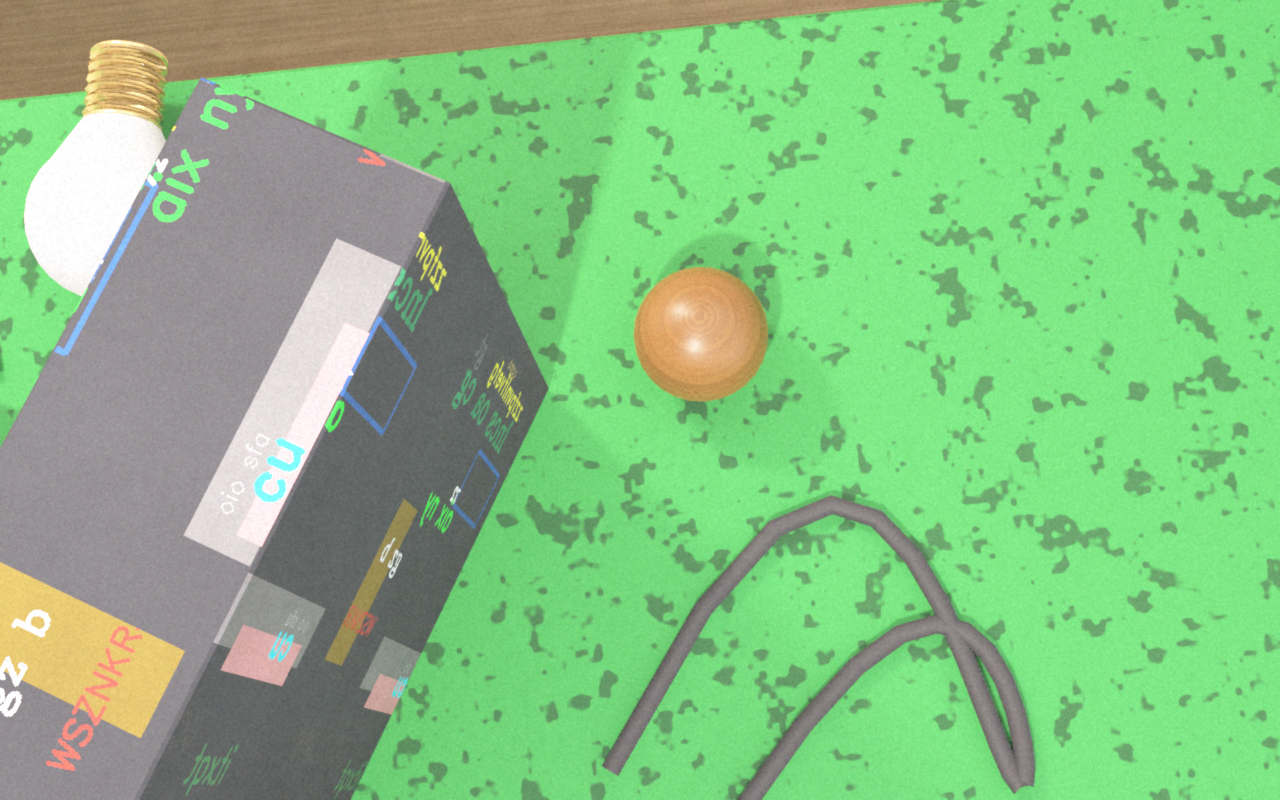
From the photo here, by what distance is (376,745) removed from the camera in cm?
55.7

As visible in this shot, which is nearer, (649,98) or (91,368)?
(91,368)

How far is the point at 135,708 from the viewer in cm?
36.7

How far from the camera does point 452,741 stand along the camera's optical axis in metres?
0.557

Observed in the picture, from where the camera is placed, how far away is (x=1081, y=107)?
1.943 ft

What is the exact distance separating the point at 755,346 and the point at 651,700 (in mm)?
115

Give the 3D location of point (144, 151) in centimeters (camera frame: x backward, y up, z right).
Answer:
(-56.5, 8.0, -15.9)

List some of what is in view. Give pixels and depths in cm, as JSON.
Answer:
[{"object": "bulb", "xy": [98, 163], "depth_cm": 55.4}]

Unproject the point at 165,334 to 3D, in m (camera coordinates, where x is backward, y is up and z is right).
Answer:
(-0.385, 0.014, -0.104)

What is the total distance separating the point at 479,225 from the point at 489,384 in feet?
0.361

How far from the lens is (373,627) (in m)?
0.490

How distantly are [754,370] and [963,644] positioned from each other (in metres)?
0.107

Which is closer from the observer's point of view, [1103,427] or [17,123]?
[1103,427]

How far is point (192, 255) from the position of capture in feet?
1.275

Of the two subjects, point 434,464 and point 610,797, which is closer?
point 434,464

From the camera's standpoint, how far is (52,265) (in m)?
0.559

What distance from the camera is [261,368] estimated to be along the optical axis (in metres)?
0.382

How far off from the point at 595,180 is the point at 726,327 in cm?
8.8
